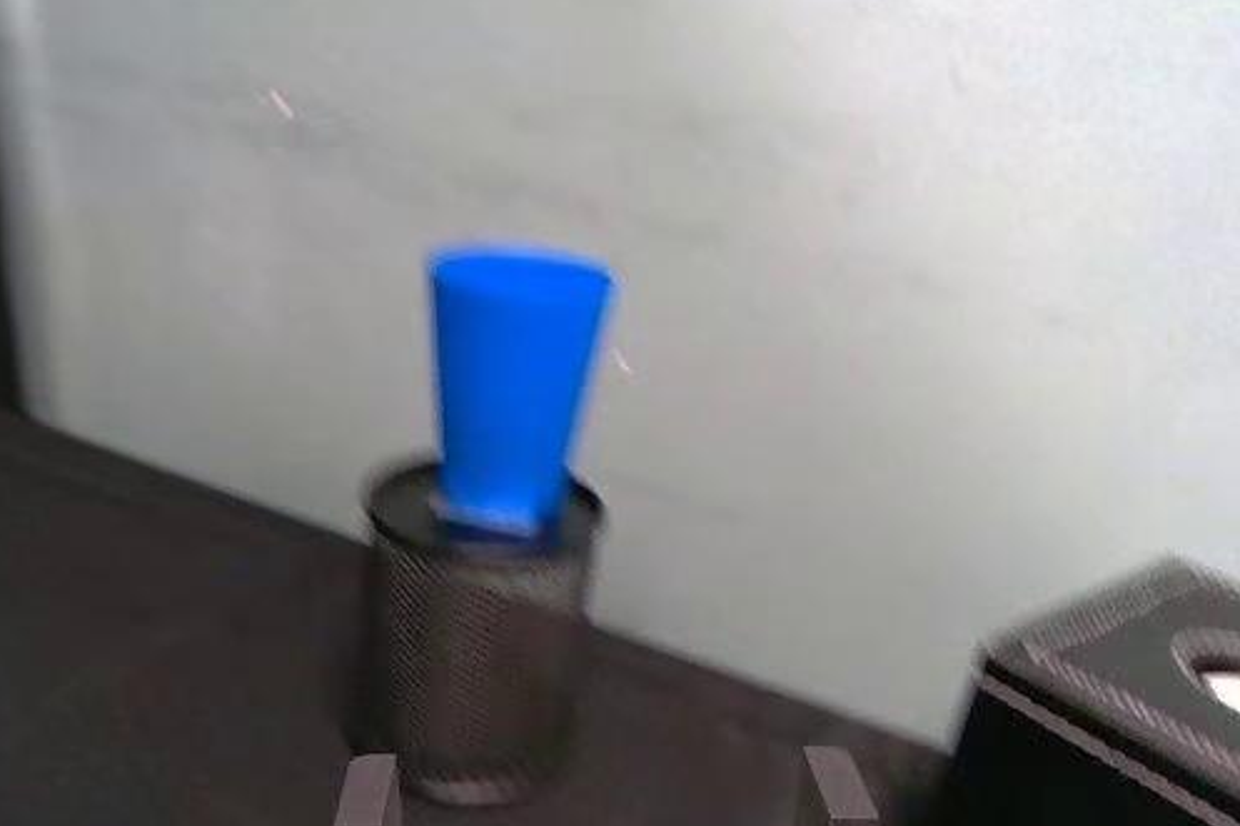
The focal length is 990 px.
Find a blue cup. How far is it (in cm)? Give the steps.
Position in the image: (520, 310)
Opposite edges: (437, 390), (585, 390)
Size in pixels = 585 - 437 = 148 px
Physical size ≈ 4.8 cm
Depth = focal length * physical size / size in pixels = 990 * 4.8 / 148 = 32.1 cm
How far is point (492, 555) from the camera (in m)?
0.308
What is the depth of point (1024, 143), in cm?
53.7
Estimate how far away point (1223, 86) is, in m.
0.487
